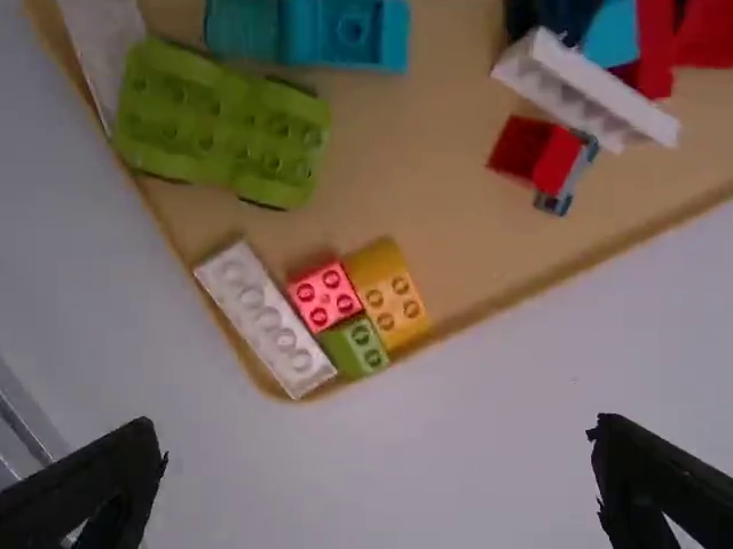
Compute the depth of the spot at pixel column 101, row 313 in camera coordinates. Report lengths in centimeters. 25.5
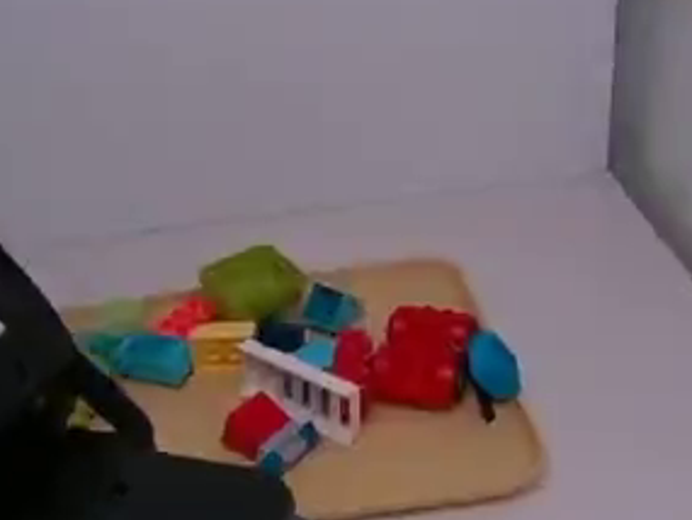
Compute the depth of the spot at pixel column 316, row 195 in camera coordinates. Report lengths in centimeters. 90.3
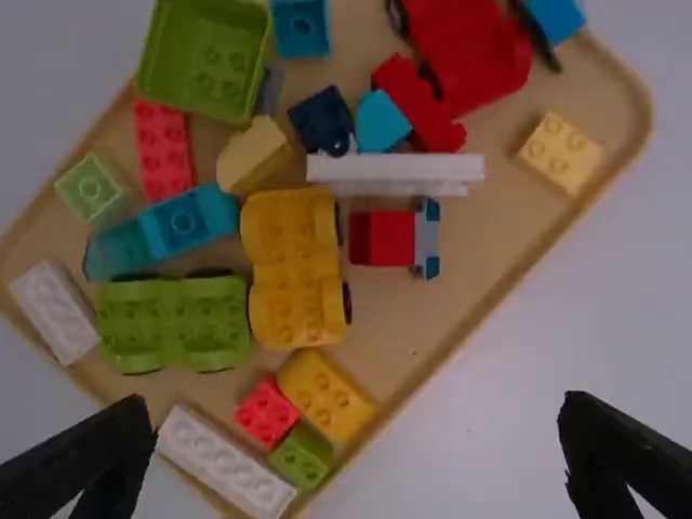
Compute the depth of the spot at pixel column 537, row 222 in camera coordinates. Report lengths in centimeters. 26.8
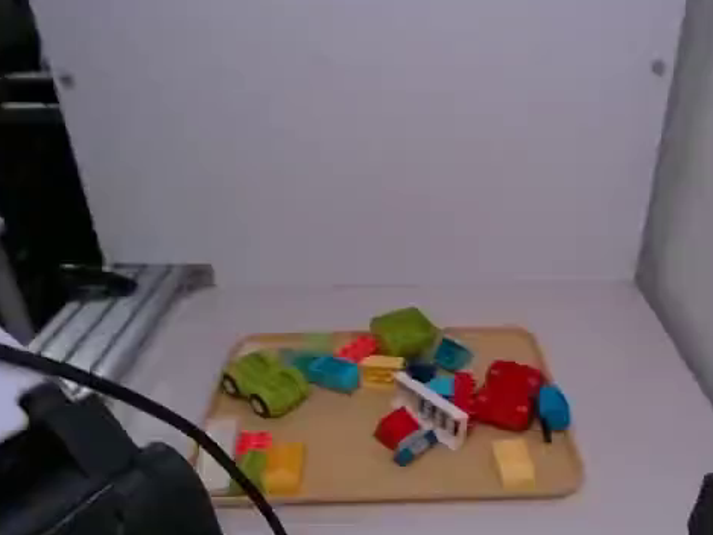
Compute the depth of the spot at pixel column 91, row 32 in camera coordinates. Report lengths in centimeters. 76.6
